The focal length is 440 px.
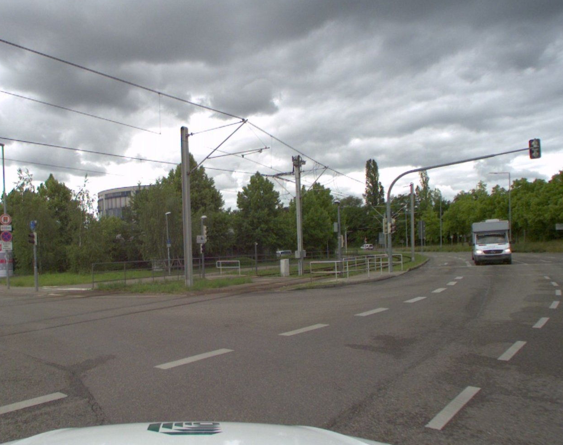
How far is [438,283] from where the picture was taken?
1948cm

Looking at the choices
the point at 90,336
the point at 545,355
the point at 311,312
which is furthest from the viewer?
the point at 311,312

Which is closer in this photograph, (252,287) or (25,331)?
(25,331)

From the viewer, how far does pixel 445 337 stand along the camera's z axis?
8244 mm

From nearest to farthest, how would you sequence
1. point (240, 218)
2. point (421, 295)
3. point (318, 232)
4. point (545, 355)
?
point (545, 355), point (421, 295), point (240, 218), point (318, 232)

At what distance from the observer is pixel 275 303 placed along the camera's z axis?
13522 mm

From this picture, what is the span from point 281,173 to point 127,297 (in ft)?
59.4

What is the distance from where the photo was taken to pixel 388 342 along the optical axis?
7741 millimetres

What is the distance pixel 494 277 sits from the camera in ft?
70.8

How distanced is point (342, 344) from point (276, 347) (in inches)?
42.9

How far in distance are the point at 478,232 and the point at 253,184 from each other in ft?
84.2

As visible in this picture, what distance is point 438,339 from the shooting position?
8092 mm

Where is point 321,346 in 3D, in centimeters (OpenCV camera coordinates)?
(60, 204, 756)

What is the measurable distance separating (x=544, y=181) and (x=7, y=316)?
72.7 m

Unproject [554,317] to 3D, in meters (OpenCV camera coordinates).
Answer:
(5.31, 1.96, 10.42)

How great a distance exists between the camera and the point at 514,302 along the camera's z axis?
1297 cm

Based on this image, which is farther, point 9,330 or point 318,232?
point 318,232

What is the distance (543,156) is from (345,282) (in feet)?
43.5

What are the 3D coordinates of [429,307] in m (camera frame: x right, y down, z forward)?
(3.48, 2.13, 12.00)

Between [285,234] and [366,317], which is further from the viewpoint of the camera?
[285,234]

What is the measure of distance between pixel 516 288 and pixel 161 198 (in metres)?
26.7

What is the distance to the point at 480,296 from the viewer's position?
567 inches

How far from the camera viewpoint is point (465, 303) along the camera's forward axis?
12725mm
